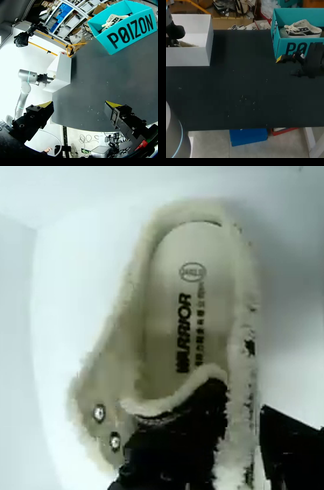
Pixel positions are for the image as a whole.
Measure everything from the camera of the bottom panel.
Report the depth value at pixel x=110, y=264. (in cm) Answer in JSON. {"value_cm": 21.4}
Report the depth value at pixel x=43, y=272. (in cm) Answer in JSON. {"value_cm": 25.4}
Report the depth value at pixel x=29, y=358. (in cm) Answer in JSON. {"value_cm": 25.7}
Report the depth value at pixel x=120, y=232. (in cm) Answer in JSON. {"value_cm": 21.1}
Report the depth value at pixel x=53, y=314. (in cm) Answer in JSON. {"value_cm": 24.4}
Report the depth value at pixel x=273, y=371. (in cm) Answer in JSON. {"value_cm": 15.9}
